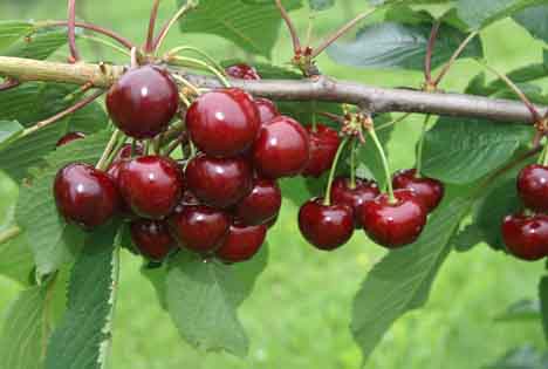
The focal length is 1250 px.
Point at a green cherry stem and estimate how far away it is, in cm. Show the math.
Position in the image: (384, 164)
Edge pixels: (372, 128), (395, 202)
Apparent size = √((395 - 372)² + (202 - 128)²) = 77 px
Physical size ≈ 2.8 cm
Depth = focal length × physical size / apparent size = 1250 × 2.8 / 77 = 45.5 cm
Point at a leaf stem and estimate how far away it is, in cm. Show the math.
Position in the image: (63, 114)
Edge pixels: (22, 135), (103, 91)
Apparent size = √((103 - 22)² + (135 - 91)²) = 92 px
Physical size ≈ 3.0 cm
Depth = focal length × physical size / apparent size = 1250 × 3.0 / 92 = 40.8 cm
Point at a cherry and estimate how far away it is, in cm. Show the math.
Position in the image: (224, 122)
Edge pixels: (189, 130), (258, 114)
Apparent size = √((258 - 189)² + (130 - 114)²) = 71 px
Physical size ≈ 2.2 cm
Depth = focal length × physical size / apparent size = 1250 × 2.2 / 71 = 38.7 cm
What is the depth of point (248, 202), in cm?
40.5
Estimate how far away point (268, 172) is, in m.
0.398
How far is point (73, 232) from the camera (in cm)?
43.0
